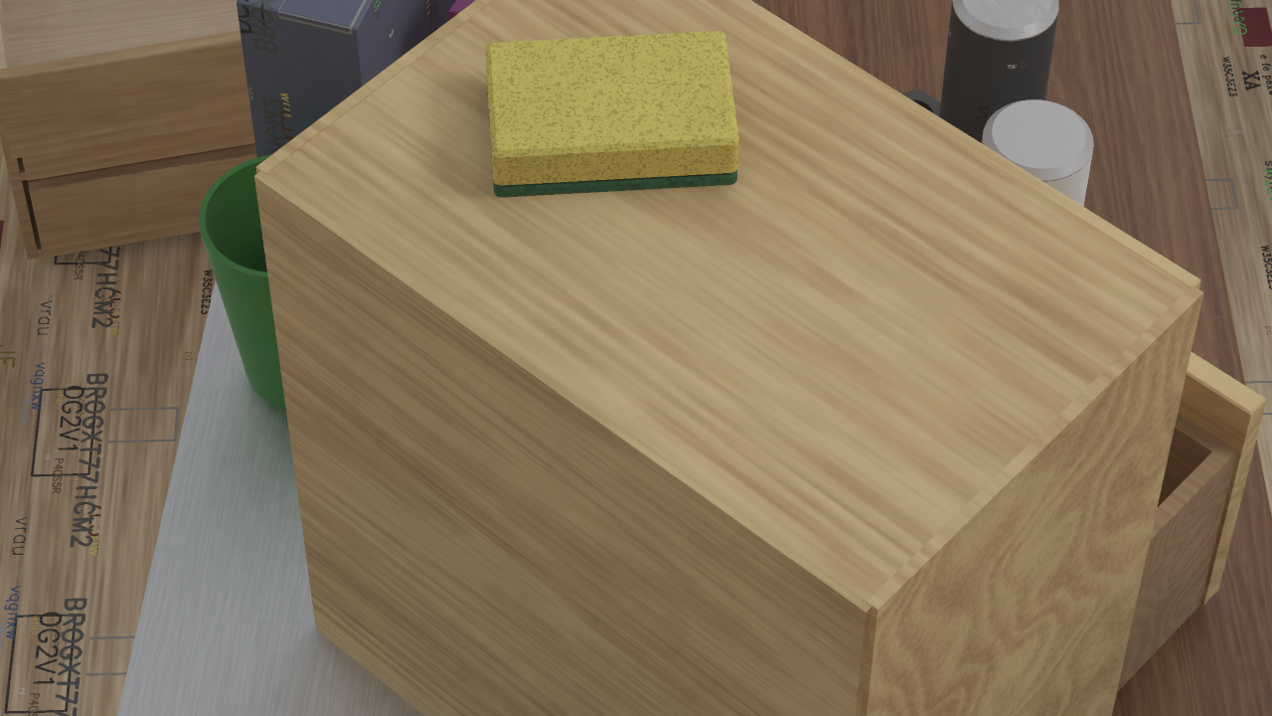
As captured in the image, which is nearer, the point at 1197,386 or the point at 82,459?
the point at 1197,386

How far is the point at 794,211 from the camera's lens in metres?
1.236

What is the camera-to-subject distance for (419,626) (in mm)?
1404

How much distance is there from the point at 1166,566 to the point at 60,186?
1.463 metres

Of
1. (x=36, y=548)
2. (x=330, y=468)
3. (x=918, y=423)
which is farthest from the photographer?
(x=36, y=548)

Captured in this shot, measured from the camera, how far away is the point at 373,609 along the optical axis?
1430mm

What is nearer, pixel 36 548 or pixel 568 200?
pixel 568 200

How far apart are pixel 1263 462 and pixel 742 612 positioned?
4.919ft

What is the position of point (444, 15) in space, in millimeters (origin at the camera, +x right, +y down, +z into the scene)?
(-96, -172, 1591)

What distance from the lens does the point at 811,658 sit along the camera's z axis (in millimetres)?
1166

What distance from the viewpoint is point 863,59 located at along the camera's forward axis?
1.732 meters

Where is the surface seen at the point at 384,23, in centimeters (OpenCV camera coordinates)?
(-11.9, -15.8, 149.5)

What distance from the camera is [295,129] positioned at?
1525 mm

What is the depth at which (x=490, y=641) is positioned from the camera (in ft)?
4.463

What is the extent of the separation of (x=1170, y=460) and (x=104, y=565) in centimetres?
129.8

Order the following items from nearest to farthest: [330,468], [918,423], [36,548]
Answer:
[918,423] < [330,468] < [36,548]

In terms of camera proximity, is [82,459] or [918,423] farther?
[82,459]

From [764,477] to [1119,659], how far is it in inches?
12.20

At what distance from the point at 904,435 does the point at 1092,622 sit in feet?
0.687

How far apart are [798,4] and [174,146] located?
3.344 feet

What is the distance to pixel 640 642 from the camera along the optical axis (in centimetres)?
125.8

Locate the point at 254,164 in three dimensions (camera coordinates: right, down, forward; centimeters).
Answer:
(-18.4, -9.3, 152.7)

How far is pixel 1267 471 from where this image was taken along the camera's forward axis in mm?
2597
